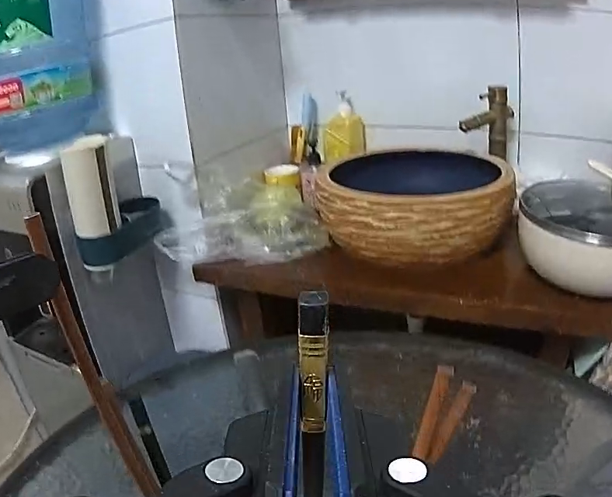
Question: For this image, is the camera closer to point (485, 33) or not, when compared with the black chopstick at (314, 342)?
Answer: no

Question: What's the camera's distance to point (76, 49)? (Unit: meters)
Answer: about 0.809 m

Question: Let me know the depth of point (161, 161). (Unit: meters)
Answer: about 0.954 m

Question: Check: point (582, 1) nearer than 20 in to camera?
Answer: no

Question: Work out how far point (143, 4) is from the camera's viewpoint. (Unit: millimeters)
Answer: about 818 mm

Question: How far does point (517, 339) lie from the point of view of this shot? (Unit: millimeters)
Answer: about 741 mm

